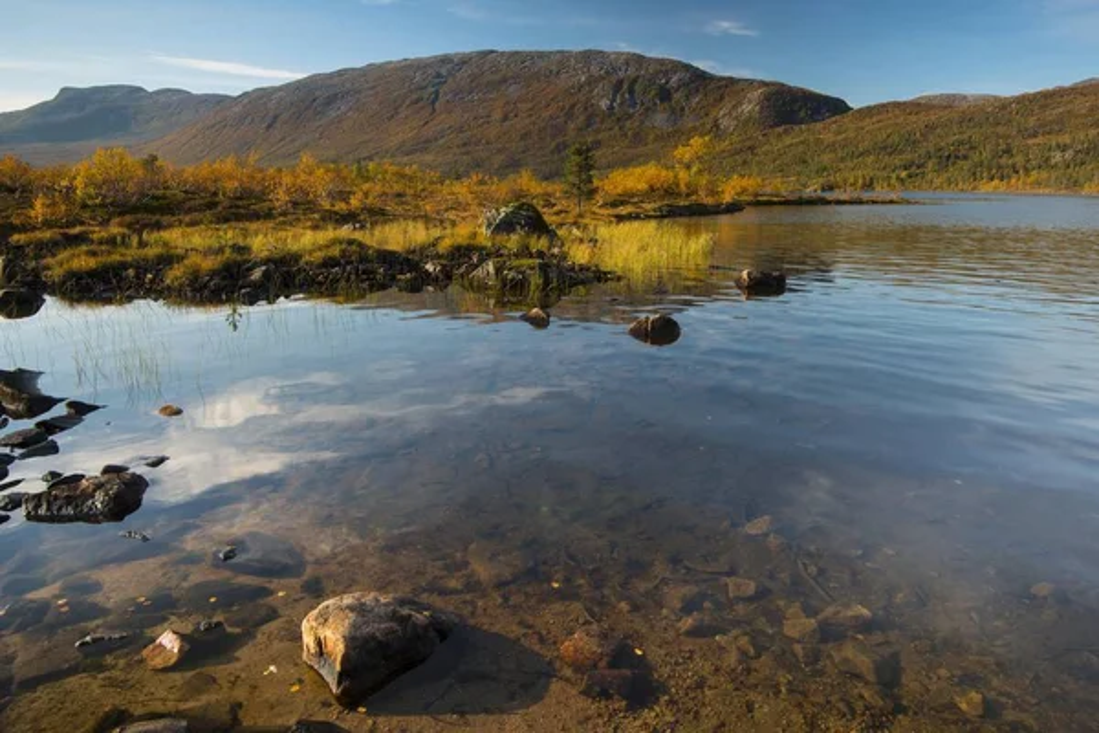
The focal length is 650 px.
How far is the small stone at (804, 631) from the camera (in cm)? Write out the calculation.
Opposite edges: (782, 629), (820, 630)
Physical size ≈ 32.6 cm
Size in pixels = √((820 − 782)² + (630 − 629)²) = 38 px
Distance = focal length × physical size / size in pixels = 650 × 32.6 / 38 = 557.6 cm
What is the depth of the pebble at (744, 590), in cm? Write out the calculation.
Opposite edges: (726, 588), (759, 588)
Physical size ≈ 31.6 cm
Size in pixels = 759 − 726 = 33 px
Distance = focal length × physical size / size in pixels = 650 × 31.6 / 33 = 622.4 cm
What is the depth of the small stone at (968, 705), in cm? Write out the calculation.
Opposite edges: (954, 702), (987, 702)
Physical size ≈ 24.2 cm
Size in pixels = 987 − 954 = 33 px
Distance = focal length × physical size / size in pixels = 650 × 24.2 / 33 = 476.7 cm
